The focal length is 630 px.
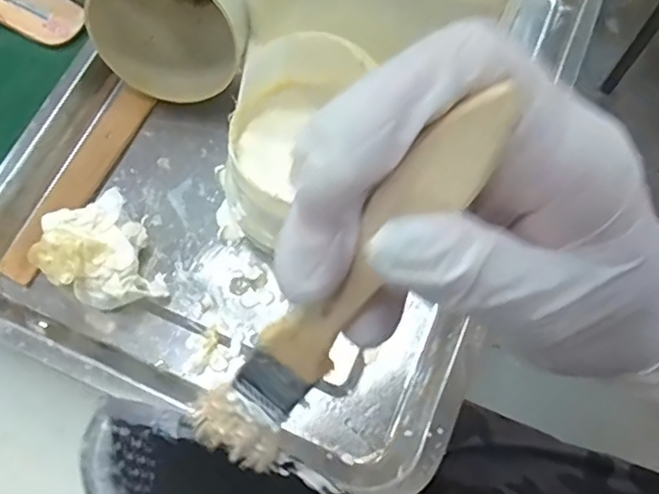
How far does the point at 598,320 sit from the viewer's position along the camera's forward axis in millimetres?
156

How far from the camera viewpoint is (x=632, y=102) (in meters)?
1.277

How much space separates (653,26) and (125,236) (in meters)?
1.175

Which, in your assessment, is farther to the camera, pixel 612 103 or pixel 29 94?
pixel 612 103

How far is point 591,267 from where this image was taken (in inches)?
5.91

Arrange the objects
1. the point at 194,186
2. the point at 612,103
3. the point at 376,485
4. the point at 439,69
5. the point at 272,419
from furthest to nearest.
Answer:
the point at 612,103 > the point at 194,186 > the point at 376,485 > the point at 272,419 > the point at 439,69

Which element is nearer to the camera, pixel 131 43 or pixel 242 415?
pixel 242 415

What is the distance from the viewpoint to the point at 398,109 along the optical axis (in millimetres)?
131

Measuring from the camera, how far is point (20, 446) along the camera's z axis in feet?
1.078

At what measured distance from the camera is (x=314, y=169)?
0.135 metres

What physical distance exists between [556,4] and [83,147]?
322mm

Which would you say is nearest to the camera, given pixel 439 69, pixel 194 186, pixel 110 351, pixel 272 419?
pixel 439 69

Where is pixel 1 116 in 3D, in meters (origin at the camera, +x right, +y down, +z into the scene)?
(-0.247, -0.099, 0.454)

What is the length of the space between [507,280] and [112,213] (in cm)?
24.8

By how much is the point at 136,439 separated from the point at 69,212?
180 mm

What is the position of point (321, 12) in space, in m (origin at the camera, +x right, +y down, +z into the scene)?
(-0.004, -0.118, 0.317)

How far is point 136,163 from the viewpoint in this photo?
381 millimetres

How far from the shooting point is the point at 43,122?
0.370 m

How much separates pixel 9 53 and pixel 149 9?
0.501 feet

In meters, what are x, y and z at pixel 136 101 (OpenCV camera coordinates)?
(-0.123, -0.093, 0.391)

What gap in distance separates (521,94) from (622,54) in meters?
1.290

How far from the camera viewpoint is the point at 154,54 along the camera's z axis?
0.399m

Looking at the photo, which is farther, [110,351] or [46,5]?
[46,5]
